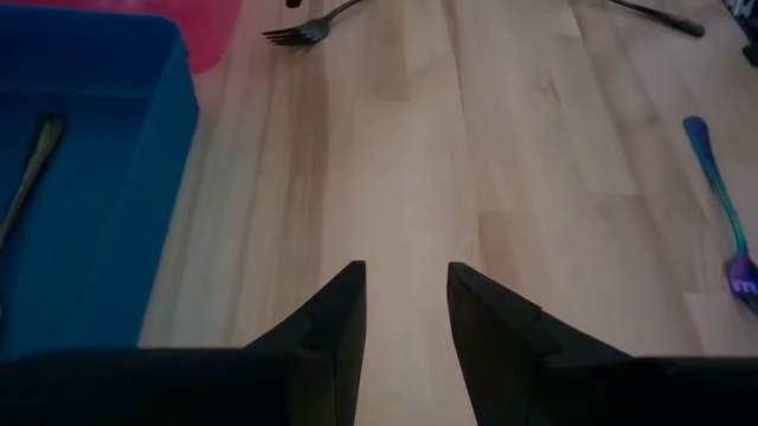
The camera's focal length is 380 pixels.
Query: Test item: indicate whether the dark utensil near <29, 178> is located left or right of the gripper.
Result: Going by the photo, left.
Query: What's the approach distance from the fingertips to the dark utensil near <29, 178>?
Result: It's 0.150 metres.
